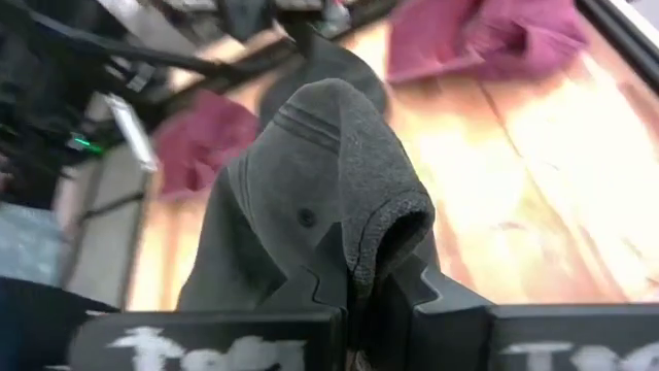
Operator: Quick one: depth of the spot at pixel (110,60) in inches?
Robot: Roughly 23.1 inches
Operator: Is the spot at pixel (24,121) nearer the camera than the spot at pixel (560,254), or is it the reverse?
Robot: The spot at pixel (560,254)
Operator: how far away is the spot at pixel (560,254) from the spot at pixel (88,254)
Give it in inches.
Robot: Roughly 99.2 inches
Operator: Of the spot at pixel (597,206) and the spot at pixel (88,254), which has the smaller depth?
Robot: The spot at pixel (597,206)
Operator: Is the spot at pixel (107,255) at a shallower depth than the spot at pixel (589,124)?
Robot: Nope
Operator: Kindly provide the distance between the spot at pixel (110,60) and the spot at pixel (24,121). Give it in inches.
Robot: Roughly 10.8 inches
